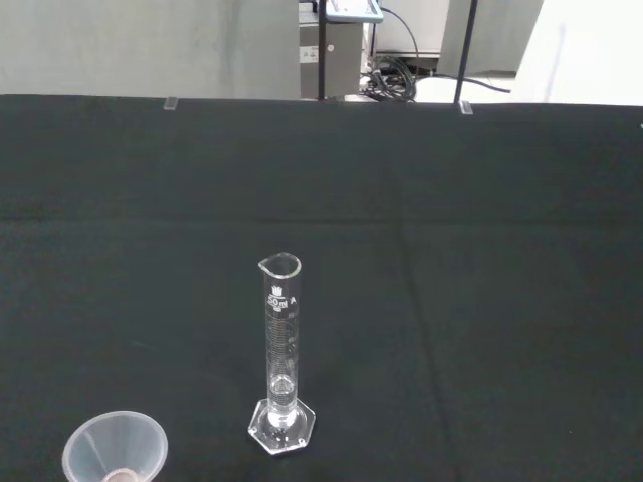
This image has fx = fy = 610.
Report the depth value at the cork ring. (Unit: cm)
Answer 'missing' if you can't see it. missing
Locate a cylinder with one point. Answer 'missing' if you can't see it. 281,356
Distance of pixel 578,203 from the lens, in cm? As far as I can tell, pixel 578,203 is 84.6 centimetres from the camera.
